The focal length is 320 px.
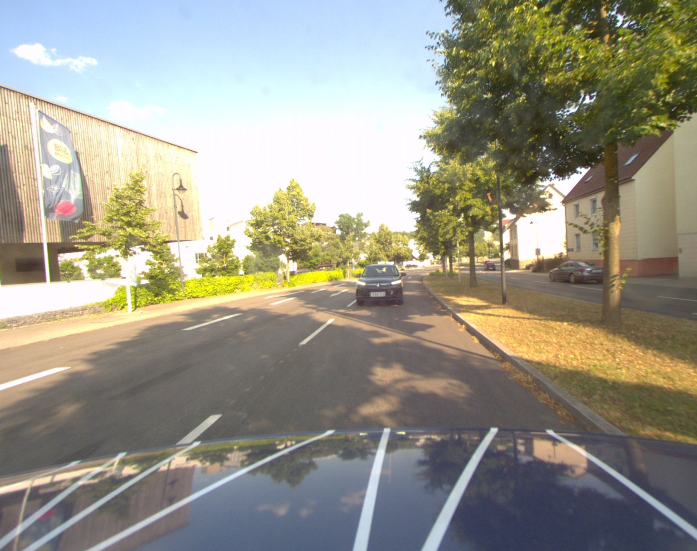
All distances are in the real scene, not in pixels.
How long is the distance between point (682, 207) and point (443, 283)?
572 inches

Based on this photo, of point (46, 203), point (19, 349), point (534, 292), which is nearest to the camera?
point (19, 349)

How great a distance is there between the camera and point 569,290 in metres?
15.8

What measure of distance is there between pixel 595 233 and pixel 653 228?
68.1 feet

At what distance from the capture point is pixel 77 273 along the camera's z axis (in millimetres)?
47573

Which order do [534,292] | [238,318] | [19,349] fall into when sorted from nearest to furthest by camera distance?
[19,349], [238,318], [534,292]

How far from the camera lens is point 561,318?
7603mm

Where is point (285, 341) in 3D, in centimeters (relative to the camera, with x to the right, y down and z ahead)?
(-136, 150, 754)

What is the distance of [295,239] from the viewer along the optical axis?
2568cm

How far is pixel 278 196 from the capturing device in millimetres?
25551

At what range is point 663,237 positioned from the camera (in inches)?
734

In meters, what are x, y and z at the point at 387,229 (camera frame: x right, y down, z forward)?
(8.06, -8.84, 60.52)

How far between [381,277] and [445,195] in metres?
6.84

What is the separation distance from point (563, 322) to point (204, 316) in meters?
12.0

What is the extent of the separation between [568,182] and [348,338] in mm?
7077

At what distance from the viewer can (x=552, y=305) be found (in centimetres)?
1007

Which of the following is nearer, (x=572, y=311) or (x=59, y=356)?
(x=59, y=356)

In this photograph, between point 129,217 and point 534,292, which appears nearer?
point 129,217

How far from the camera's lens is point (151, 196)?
59.6ft

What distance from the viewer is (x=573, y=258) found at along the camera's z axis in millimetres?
27248

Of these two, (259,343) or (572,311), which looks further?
(572,311)

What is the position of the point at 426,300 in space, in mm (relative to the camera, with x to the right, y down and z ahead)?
(3647, 1149, 14063)

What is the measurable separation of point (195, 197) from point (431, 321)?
57.6 ft
